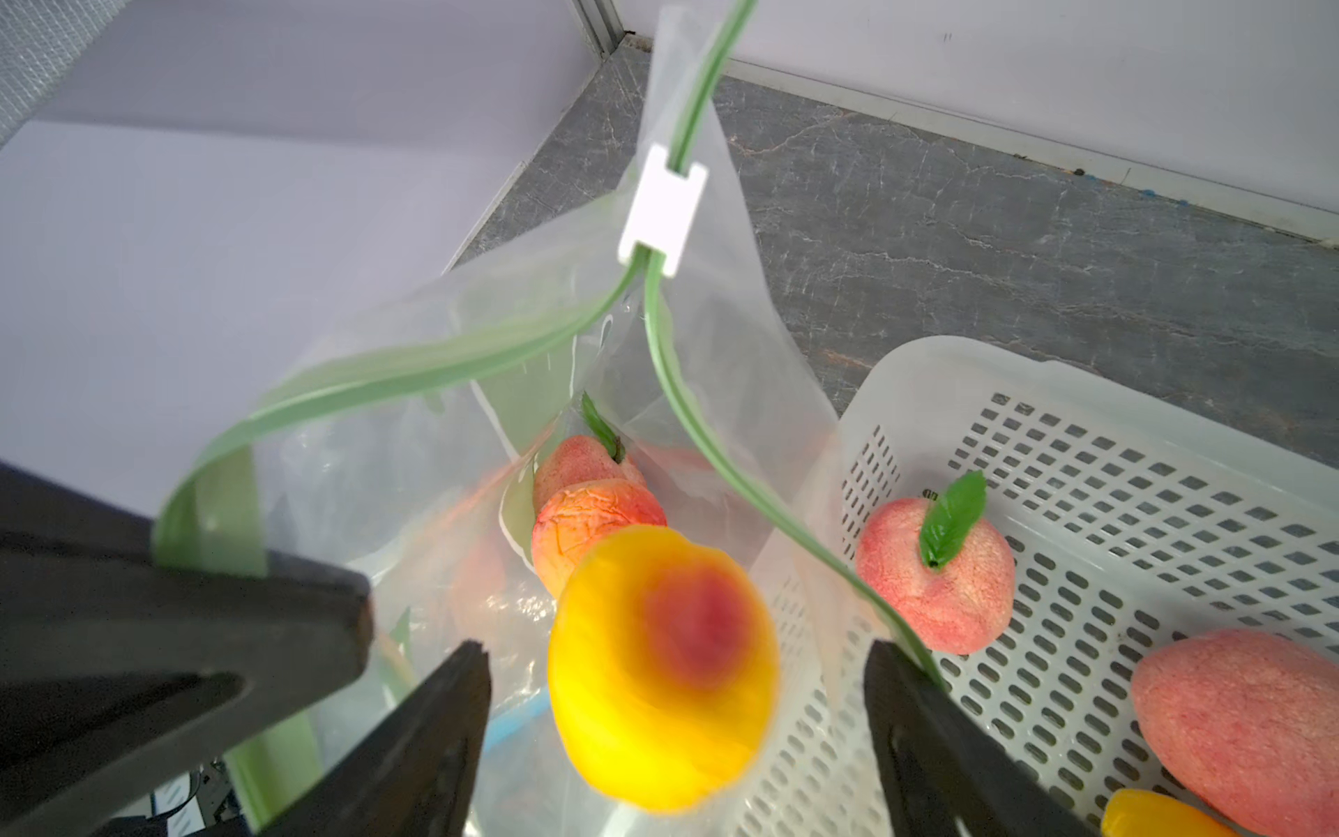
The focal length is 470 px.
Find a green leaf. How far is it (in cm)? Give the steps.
Location: (955, 513)
Edges: (924, 563), (979, 471)
Size in the image = sqrt((979 - 924)**2 + (563 - 471)**2) = 107 px
Physical size ~ 5.0 cm
Depth = focal length * physical size / size in the image = 470 * 5.0 / 107 = 22.0 cm
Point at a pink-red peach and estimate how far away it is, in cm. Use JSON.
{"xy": [955, 602], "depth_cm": 21.7}
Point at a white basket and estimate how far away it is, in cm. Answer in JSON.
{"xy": [1169, 524], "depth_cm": 21.0}
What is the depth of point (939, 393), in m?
0.24
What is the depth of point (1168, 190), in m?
0.31
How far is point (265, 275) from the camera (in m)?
0.45
